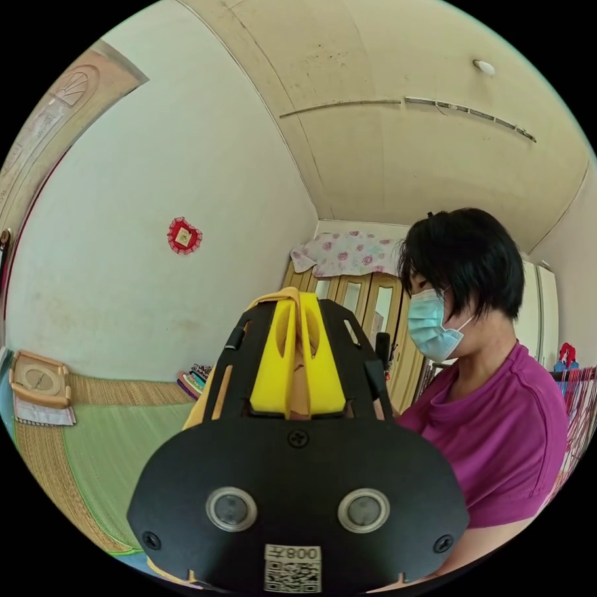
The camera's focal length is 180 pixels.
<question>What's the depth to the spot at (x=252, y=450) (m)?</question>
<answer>0.044m</answer>
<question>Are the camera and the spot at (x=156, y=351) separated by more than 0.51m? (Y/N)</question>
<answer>Y</answer>
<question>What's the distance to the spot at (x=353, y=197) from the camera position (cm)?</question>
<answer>256.8cm</answer>
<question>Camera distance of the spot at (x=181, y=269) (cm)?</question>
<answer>128.5cm</answer>
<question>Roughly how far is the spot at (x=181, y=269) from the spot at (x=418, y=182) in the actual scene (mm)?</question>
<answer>2824mm</answer>
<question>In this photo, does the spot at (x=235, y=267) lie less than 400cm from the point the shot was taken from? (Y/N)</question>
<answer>Y</answer>
